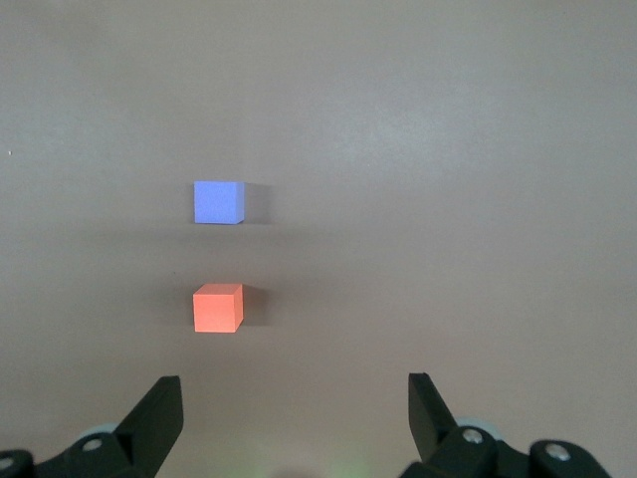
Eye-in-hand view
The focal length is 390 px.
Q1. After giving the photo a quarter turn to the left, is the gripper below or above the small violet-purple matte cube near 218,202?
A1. above

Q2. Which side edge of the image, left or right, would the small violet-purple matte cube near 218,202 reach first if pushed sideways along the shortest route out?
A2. left

